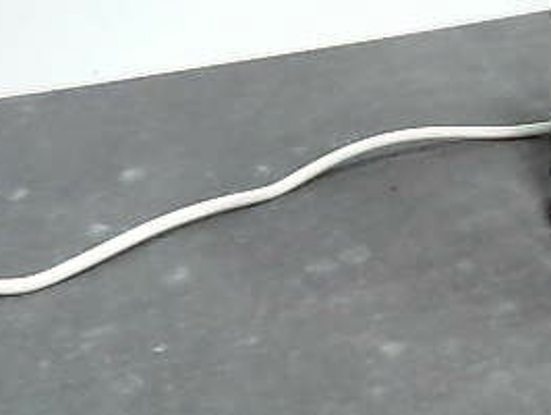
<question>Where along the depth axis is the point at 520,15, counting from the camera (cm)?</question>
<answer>Around 76.7cm.</answer>
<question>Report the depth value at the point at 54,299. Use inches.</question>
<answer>I'd say 17.8in.</answer>
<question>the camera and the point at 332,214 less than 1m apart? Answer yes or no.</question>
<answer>yes</answer>
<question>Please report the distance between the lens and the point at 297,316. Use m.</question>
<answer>Looks like 0.405m.</answer>
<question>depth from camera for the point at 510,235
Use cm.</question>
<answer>It's roughly 44.0cm from the lens.</answer>
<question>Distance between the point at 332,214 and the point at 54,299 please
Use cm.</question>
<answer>I'd say 14.2cm.</answer>
